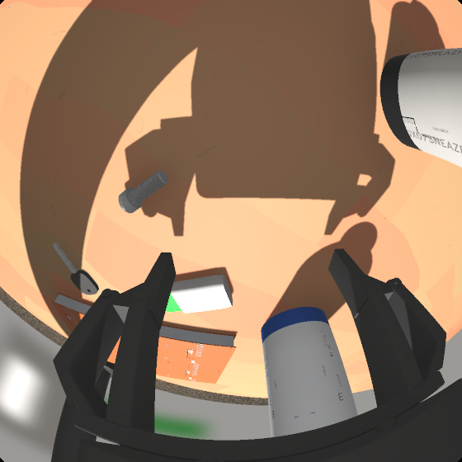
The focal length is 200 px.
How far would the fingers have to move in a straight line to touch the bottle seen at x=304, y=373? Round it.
About 3 in.
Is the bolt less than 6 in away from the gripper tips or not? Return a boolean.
True
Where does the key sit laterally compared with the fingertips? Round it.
5 in to the left.
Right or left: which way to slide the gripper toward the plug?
Left.
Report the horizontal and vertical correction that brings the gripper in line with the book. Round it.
3 in to the left, then 4 in down.
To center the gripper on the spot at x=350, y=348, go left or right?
Right.
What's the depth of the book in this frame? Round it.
About 6 in.
